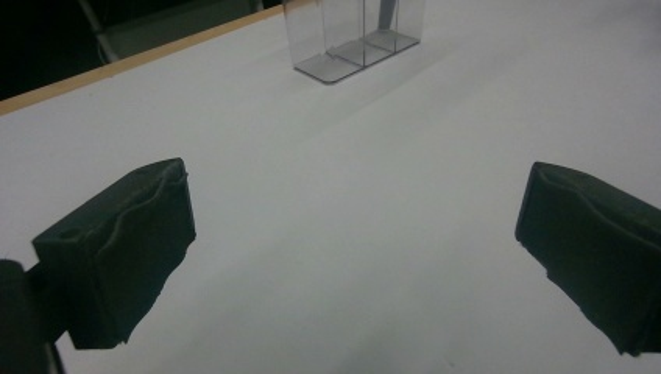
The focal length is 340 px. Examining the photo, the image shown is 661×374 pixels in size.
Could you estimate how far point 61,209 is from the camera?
8.09 inches

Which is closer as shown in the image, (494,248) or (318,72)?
(494,248)

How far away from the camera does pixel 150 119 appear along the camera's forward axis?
0.277 meters

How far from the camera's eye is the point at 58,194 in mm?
216

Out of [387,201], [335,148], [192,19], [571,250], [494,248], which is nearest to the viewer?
[571,250]

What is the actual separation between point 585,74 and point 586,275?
0.931ft

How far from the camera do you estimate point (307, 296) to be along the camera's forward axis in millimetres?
152

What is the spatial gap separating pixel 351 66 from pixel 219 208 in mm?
179

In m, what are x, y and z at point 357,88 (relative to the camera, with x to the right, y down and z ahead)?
(0.025, -0.084, 0.289)

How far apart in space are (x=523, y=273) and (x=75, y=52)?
1.748 meters

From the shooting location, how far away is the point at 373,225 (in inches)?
7.05

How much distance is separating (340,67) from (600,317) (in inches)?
10.36

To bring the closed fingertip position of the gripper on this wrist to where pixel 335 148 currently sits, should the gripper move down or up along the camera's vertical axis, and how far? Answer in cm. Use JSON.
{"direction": "up", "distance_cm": 3.2}

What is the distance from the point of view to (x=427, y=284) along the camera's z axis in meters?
0.152

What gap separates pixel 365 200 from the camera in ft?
0.632

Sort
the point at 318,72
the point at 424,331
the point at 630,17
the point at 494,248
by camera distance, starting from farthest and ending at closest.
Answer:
1. the point at 630,17
2. the point at 318,72
3. the point at 494,248
4. the point at 424,331

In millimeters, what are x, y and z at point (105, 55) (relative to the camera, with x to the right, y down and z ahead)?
(-939, -551, 1404)

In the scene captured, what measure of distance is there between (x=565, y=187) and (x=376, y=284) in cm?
9.7

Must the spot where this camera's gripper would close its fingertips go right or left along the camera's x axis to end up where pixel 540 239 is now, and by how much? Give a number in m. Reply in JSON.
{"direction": "right", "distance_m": 0.041}

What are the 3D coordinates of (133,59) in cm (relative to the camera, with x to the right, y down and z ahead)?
(-24.6, -15.9, 42.0)

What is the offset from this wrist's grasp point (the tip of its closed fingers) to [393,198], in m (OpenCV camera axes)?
(0.026, 0.000, 0.079)

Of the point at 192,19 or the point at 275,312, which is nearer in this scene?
the point at 275,312

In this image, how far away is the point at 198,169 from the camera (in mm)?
224

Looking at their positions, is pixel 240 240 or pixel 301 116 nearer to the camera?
pixel 240 240

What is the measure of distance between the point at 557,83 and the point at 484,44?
3.65 inches

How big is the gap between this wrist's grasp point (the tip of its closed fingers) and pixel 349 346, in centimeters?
6.2

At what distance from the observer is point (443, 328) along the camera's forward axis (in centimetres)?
13.8
